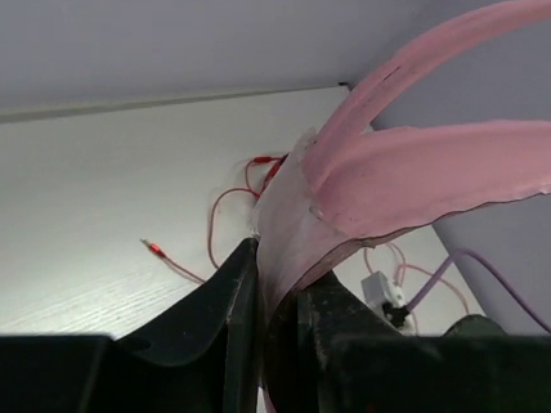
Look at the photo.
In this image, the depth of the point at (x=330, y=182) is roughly 12 cm.
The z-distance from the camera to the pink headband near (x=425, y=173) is 12 cm.
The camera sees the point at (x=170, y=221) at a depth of 69 cm.
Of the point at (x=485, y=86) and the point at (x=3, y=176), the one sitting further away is the point at (x=485, y=86).
